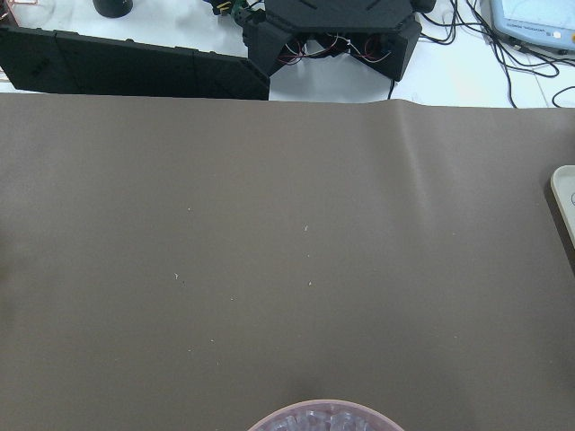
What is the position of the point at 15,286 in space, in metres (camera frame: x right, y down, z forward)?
(-0.296, 0.075, 0.453)

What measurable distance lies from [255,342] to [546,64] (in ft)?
2.710

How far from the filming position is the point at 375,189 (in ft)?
1.823

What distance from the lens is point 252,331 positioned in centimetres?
45.9

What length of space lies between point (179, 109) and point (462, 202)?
40.5 cm

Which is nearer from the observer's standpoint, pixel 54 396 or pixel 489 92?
pixel 54 396

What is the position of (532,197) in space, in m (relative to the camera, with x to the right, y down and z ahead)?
(0.336, -0.027, 0.574)

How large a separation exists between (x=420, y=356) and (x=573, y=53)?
784 mm

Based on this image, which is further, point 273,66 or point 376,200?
point 273,66

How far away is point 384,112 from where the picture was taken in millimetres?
608

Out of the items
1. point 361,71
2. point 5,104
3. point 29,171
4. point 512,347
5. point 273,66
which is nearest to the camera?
point 512,347

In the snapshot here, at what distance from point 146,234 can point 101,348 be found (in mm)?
134

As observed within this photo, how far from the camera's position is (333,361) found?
0.454 m

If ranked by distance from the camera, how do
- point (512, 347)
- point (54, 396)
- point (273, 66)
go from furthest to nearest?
point (273, 66) → point (512, 347) → point (54, 396)

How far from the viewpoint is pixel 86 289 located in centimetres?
46.0

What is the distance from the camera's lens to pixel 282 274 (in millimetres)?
491

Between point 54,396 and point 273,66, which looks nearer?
point 54,396

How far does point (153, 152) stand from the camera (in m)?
0.545

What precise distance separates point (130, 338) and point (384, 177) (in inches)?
14.51

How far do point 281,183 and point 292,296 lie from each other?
15.0cm

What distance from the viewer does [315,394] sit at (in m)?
0.438

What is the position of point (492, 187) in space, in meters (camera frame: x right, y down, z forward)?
(0.282, -0.042, 0.575)

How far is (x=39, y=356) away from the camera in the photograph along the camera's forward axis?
1.398 ft
